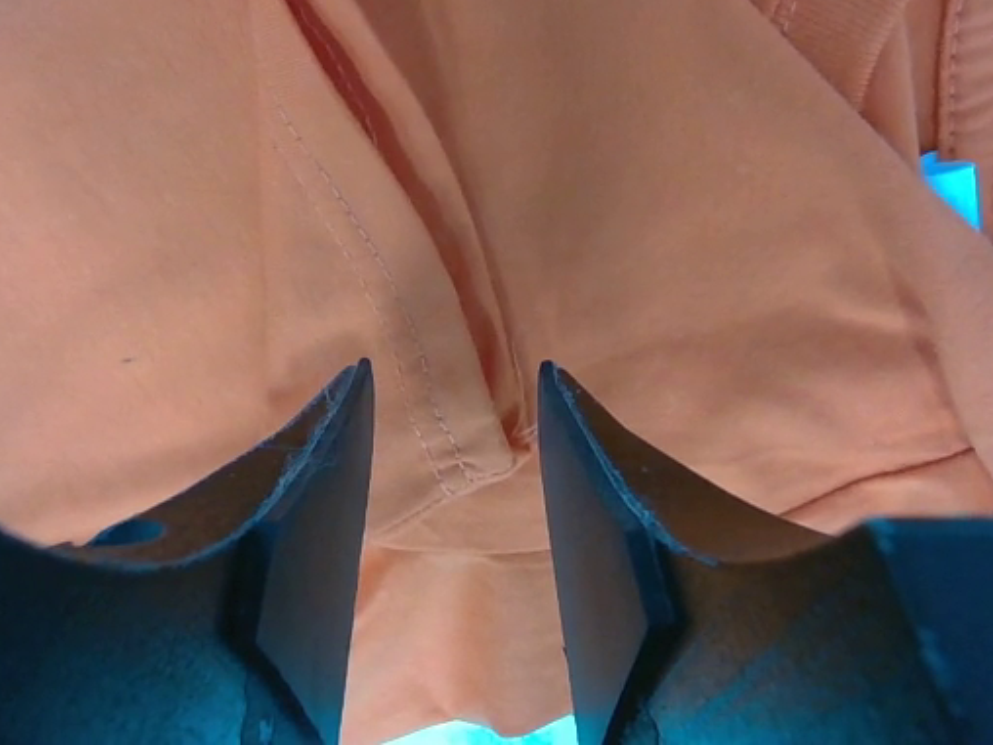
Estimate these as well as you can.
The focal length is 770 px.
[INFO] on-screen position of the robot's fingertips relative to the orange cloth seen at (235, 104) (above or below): below
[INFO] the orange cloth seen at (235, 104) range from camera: 6.0 inches
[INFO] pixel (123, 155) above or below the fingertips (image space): above
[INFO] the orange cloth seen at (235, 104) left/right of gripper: left
